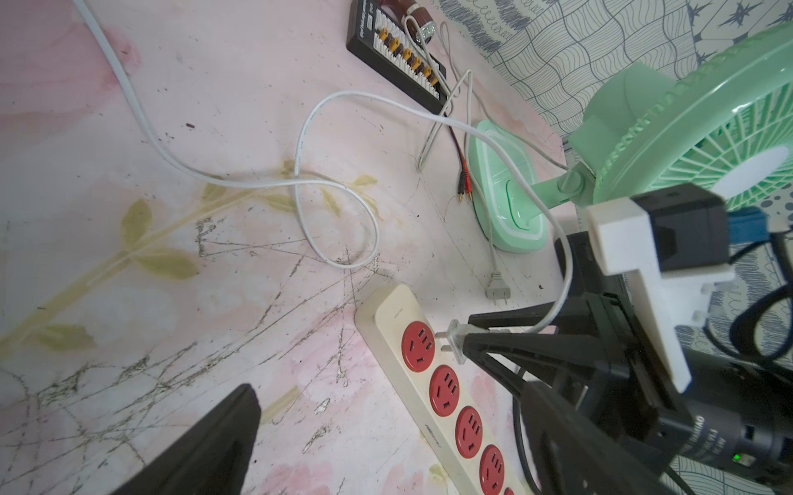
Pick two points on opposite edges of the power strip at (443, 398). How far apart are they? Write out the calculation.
True size ≈ 5.4 cm
Edges: (412, 417), (465, 385)
Size in the image = sqrt((465 - 412)^2 + (417 - 385)^2) = 62 px
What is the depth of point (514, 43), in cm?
53.7
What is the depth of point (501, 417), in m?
0.327
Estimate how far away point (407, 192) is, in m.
0.308
